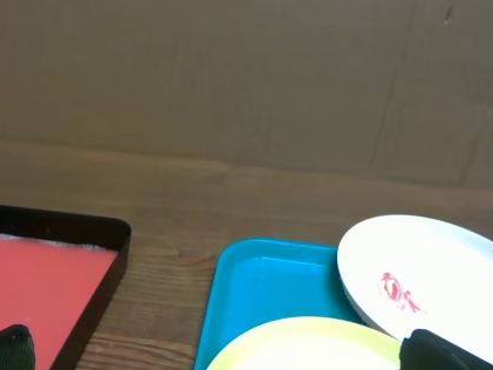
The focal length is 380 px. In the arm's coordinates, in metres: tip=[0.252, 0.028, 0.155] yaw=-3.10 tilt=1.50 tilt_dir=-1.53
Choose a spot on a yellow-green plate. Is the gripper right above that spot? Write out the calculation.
Yellow-green plate: at (307, 368)
Where the gripper would land: below the image
Error right in the image ≈ 0.078 m
Error up in the image ≈ 0.120 m
Image right, in the arm's axes = (cos(yaw), sin(yaw)) = (cos(-3.10), sin(-3.10)) = (-0.999, -0.042)
Image up, in the arm's axes = (-sin(yaw), cos(yaw)) = (0.042, -0.999)
Move = error right × image right + error up × image up = 0.078 × (-0.999, -0.042) + 0.120 × (0.042, -0.999) = (-0.073, -0.123) m
Goal = tip + move = (0.252, 0.028) + (-0.073, -0.123) = (0.179, -0.095) m
Distance to move = √((-0.073)² + (-0.123)²) = 0.143 m
Lined up (within 0.02 m)? 0.143 ≥ 0.02, so no
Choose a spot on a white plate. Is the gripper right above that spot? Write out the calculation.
White plate: at (432, 279)
Where the gripper would land: below the image
Error right in the image ≈ 0.218 m
Error up in the image ≈ 0.219 m
Image right, in the arm's axes = (cos(yaw), sin(yaw)) = (cos(-3.10), sin(-3.10)) = (-0.999, -0.042)
Image up, in the arm's axes = (-sin(yaw), cos(yaw)) = (0.042, -0.999)
Move = error right × image right + error up × image up = 0.218 × (-0.999, -0.042) + 0.219 × (0.042, -0.999) = (-0.209, -0.228) m
Goal = tip + move = (0.252, 0.028) + (-0.209, -0.228) = (0.043, -0.200) m
Distance to move = √((-0.209)² + (-0.228)²) = 0.309 m
Lined up (within 0.02 m)? 0.309 ≥ 0.02, so no
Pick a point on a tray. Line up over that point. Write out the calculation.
Tray: at (276, 281)
Where the gripper would land: below the image
Error right in the image ≈ 0.067 m
Error up in the image ≈ 0.218 m
Image right, in the arm's axes = (cos(yaw), sin(yaw)) = (cos(-3.10), sin(-3.10)) = (-0.999, -0.042)
Image up, in the arm's axes = (-sin(yaw), cos(yaw)) = (0.042, -0.999)
Move = error right × image right + error up × image up = 0.067 × (-0.999, -0.042) + 0.218 × (0.042, -0.999) = (-0.058, -0.221) m
Goal = tip + move = (0.252, 0.028) + (-0.058, -0.221) = (0.194, -0.193) m
Distance to move = √((-0.058)² + (-0.221)²) = 0.228 m
Lined up before the move (within 0.02 m)? 0.228 ≥ 0.02, so no
